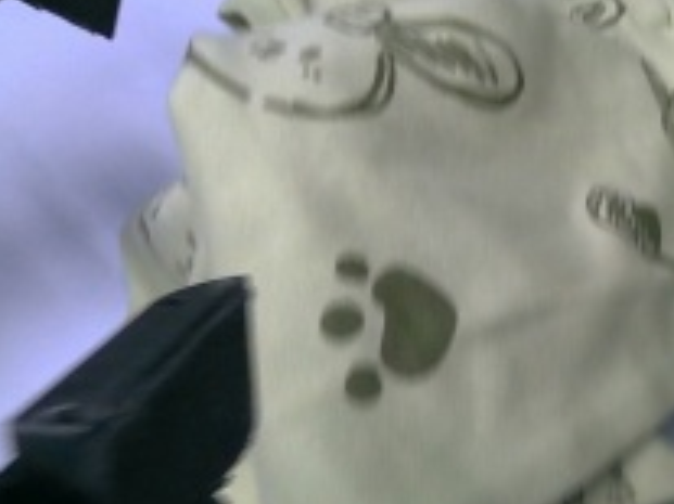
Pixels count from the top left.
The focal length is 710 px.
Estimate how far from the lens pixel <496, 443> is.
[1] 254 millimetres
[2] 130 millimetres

2

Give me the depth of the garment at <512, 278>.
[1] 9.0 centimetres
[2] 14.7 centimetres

2

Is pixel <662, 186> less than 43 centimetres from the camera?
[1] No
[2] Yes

2

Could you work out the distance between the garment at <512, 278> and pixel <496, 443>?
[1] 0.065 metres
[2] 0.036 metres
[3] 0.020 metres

2

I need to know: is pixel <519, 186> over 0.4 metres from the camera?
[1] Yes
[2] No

2

